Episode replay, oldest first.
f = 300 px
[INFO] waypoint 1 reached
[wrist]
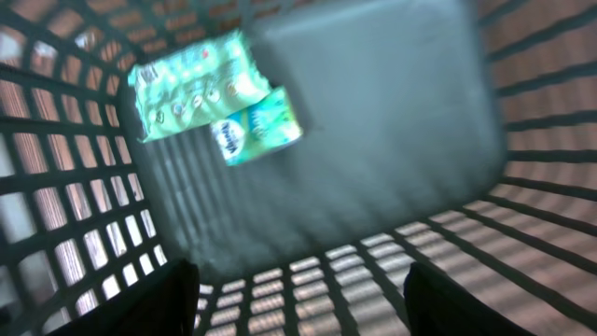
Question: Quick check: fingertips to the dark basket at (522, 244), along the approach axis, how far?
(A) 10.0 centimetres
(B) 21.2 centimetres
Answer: (A) 10.0 centimetres

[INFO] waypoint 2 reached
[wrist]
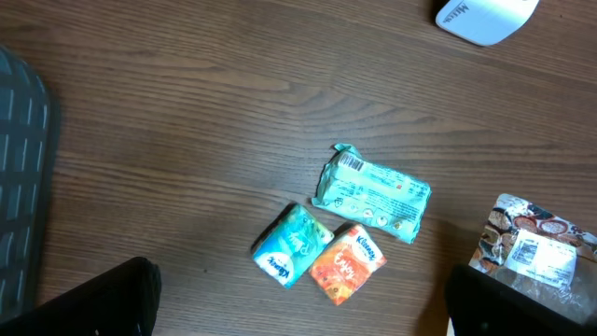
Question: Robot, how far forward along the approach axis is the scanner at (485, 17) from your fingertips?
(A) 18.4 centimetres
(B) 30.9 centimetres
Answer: (B) 30.9 centimetres

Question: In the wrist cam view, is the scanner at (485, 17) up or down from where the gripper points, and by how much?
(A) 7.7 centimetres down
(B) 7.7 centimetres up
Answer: (B) 7.7 centimetres up

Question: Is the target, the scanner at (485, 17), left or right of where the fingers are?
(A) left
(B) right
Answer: (B) right

